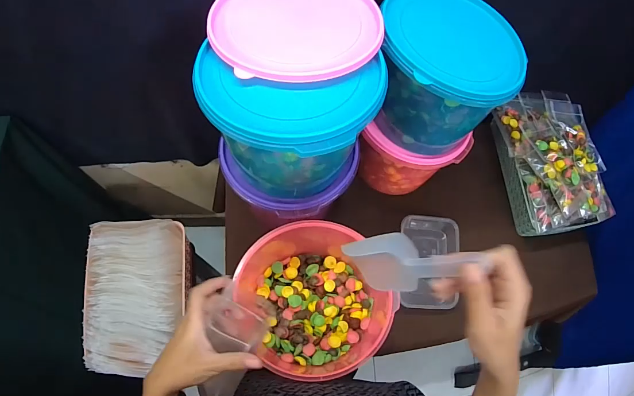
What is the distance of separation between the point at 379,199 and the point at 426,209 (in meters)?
0.104

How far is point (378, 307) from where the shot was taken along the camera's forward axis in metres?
0.503

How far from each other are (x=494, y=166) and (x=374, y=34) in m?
0.501

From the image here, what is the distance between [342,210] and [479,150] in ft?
1.169

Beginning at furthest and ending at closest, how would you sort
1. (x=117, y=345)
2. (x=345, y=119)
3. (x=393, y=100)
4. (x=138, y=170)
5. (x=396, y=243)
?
(x=138, y=170), (x=117, y=345), (x=393, y=100), (x=345, y=119), (x=396, y=243)

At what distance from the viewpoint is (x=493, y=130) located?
0.738 meters

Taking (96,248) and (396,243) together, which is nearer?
(396,243)

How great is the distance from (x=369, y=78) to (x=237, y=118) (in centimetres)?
14.3

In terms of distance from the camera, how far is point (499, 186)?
706 mm

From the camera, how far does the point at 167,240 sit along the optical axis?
634 millimetres

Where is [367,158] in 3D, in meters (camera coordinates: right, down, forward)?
(0.094, -0.072, 0.647)

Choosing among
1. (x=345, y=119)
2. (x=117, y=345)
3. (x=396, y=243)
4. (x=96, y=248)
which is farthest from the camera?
(x=96, y=248)

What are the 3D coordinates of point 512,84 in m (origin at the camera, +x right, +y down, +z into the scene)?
(0.248, -0.136, 0.376)

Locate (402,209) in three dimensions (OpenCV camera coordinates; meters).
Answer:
(0.172, 0.023, 0.693)

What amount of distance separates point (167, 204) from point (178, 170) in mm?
236

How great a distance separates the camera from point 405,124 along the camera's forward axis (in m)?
0.470

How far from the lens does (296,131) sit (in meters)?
0.335

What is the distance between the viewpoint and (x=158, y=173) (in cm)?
89.4

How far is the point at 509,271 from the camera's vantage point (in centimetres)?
23.1

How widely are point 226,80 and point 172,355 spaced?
11.04 inches

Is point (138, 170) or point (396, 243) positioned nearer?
point (396, 243)

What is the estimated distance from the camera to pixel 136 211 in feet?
3.650
